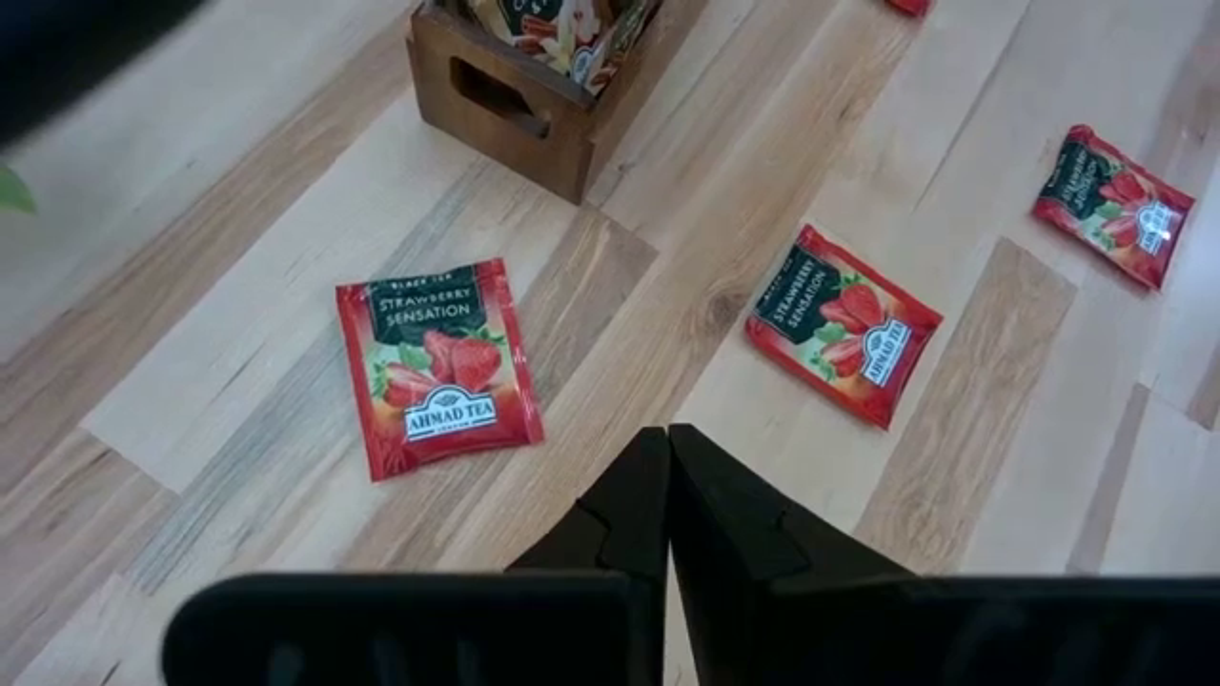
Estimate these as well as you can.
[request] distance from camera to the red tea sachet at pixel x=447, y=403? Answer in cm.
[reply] The red tea sachet at pixel x=447, y=403 has a depth from the camera of 23.1 cm.
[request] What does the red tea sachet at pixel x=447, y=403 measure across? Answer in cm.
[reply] A grasp on the red tea sachet at pixel x=447, y=403 requires a jaw opening of about 6.3 cm.
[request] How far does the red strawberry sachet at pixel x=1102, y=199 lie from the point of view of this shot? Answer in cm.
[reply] The z-distance from the camera to the red strawberry sachet at pixel x=1102, y=199 is 31.2 cm.
